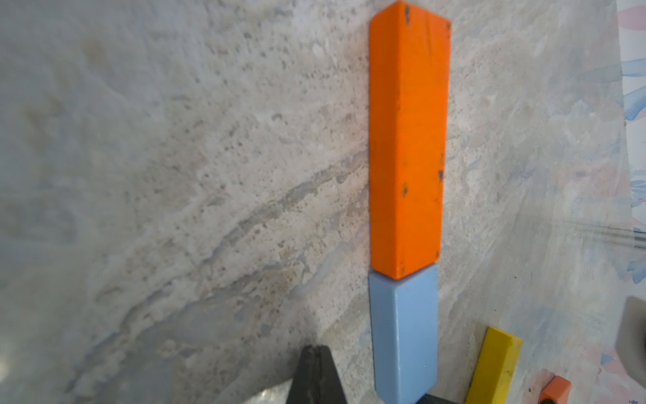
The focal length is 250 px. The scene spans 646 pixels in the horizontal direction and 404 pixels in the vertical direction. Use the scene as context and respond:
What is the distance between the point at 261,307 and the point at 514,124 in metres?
0.186

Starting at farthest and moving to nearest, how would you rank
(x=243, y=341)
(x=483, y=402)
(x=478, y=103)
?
(x=483, y=402), (x=478, y=103), (x=243, y=341)

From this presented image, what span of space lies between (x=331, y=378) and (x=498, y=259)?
0.164 m

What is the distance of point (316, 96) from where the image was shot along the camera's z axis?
8.4 centimetres

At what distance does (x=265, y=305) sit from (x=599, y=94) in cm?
37.8

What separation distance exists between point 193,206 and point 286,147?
0.104 ft

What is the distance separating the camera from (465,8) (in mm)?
125

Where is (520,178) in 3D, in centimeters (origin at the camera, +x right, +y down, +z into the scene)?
(14.1, -1.5, 18.6)

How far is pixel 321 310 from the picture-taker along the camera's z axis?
0.316 feet

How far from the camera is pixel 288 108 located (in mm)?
79

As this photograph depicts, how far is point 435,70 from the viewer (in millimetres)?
94

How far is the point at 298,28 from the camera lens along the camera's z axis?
3.09 inches

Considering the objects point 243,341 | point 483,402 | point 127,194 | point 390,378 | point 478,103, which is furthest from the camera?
point 483,402

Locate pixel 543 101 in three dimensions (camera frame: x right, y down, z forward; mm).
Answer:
(161, -68, 192)

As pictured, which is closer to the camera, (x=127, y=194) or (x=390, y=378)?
(x=127, y=194)

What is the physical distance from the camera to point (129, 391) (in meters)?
0.063

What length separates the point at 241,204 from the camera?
7.4 centimetres

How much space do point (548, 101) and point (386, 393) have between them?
221 mm

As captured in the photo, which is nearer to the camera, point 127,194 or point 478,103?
point 127,194

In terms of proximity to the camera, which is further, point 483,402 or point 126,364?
point 483,402

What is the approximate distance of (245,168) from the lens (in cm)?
7.4

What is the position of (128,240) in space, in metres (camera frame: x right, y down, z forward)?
(-0.047, 0.009, 0.060)

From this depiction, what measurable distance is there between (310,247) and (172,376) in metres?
0.053
